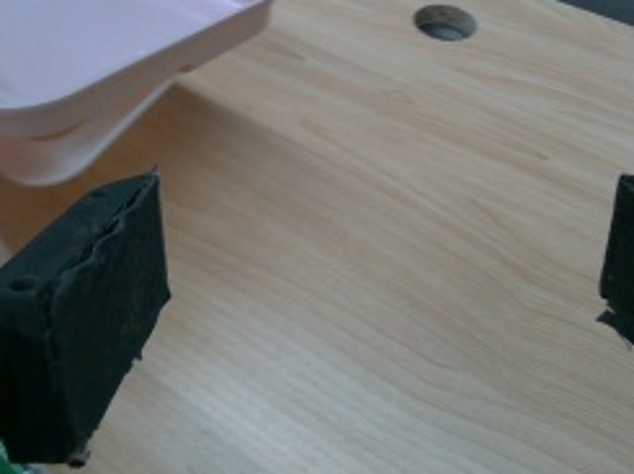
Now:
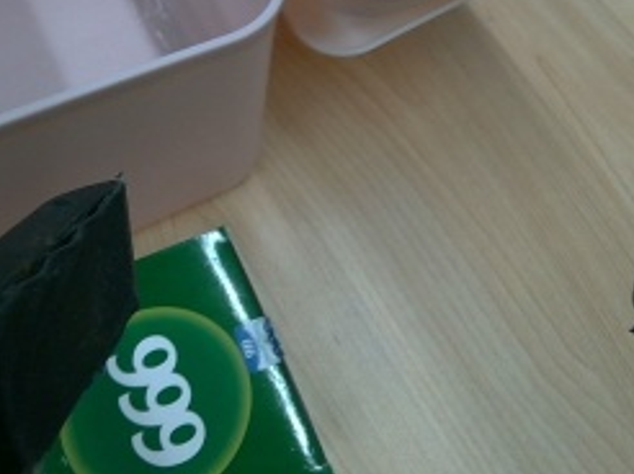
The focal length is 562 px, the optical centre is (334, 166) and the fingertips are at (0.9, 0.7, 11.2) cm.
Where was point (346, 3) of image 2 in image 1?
[27, 125]
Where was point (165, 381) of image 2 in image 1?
out of view
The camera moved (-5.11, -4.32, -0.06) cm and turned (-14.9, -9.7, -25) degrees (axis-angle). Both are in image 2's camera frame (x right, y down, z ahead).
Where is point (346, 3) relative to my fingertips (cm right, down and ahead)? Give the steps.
In image 1: (27, 125)
Lens distortion: small
With the camera's turn undone = (27, 125) rotated by (14.9, 9.7, 25) degrees = (196, -126)
Disparity in x = 196 − 346 = -150 px
Pixels from centre = 196 − 334 = -138 px
Depth = (focal length × move right − pixels from centre × move ahead) / disparity = (562 × (-5.11) − (-138) × (-0.06)) / (-150) = (-2871.82 − 8.28) / (-150) = -2880.1 / (-150) = 19.2 cm
Right of the camera = (x − centre x) × depth / focal length = (346 − 334) × 19.2 / 562 = 0.4 cm
Down from the camera = (y − centre y) × depth / focal length = (3 − 166) × 19.2 / 562 = -5.6 cm
Offset = (right, down, depth) − fingertips = (0.4, -5.6, 19.2) − (0.9, 0.7, 11.2) = (-0.5, -6.3, 8.0) cm
Between the fingers? no
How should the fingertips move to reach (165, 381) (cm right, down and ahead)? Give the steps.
In image 1: out of view, so can't triangulate
Estimated depth ≈ 16.4 cm
Right of the camera = (x − centre x) × depth / focal length = (165 − 334) × 16.4 / 562 = -4.9 cm
Down from the camera = (y − centre y) × depth / focal length = (381 − 166) × 16.4 / 562 = 6.3 cm
Offset = (right, down, depth) − fingertips = (-4.9, 6.3, 16.4) − (0.9, 0.7, 11.2) = (-5.8, 5.6, 5.2) cm
Between the fingers? no
